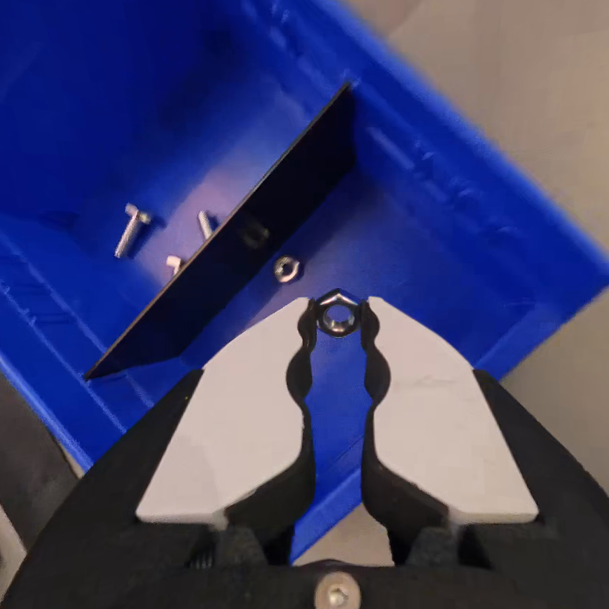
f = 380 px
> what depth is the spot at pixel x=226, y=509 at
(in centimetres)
The camera is 6.2 cm from the spot at pixel x=226, y=509.
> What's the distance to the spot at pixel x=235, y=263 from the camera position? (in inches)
The depth is 9.1 in.
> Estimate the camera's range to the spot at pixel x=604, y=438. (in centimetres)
20.4 cm.
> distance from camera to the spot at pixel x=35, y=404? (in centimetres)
Looks like 18.5 cm.
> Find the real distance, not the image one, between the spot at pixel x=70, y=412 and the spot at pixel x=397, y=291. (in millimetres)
Just about 189 mm.
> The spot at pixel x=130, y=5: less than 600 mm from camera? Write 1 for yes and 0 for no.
1
